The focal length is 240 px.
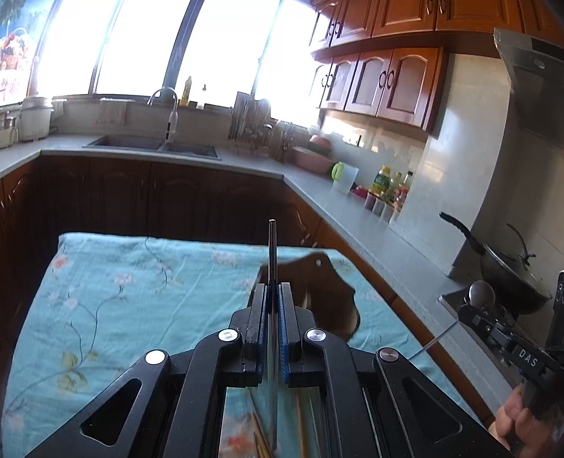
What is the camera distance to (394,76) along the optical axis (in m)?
0.883

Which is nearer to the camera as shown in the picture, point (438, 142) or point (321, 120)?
point (438, 142)

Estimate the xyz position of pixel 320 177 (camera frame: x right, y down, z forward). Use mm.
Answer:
(261, -347, 1573)

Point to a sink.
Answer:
(154, 144)

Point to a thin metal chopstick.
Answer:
(272, 246)

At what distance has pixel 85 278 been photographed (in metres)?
0.332

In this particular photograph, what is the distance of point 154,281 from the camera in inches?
16.02

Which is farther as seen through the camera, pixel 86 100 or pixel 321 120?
pixel 321 120

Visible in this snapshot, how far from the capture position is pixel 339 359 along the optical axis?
0.062 metres

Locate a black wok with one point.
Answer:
(512, 273)

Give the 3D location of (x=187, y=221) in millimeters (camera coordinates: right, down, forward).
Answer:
(-525, -44, 1245)

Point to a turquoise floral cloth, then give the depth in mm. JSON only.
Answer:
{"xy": [127, 304], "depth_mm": 333}

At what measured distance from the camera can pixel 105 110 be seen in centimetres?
115.7

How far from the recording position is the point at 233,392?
26.9 cm

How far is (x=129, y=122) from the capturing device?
1272 millimetres

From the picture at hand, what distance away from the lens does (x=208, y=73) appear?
4.837 feet

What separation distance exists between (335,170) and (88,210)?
1406 mm

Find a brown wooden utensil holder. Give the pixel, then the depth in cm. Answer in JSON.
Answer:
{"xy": [319, 284], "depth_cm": 32.7}

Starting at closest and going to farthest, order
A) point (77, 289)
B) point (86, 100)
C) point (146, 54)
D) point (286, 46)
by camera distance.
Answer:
point (77, 289), point (86, 100), point (146, 54), point (286, 46)

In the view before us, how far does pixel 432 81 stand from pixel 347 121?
3.314 feet

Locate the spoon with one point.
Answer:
(480, 292)

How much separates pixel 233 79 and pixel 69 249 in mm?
1712

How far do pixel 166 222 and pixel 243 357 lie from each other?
129.6cm
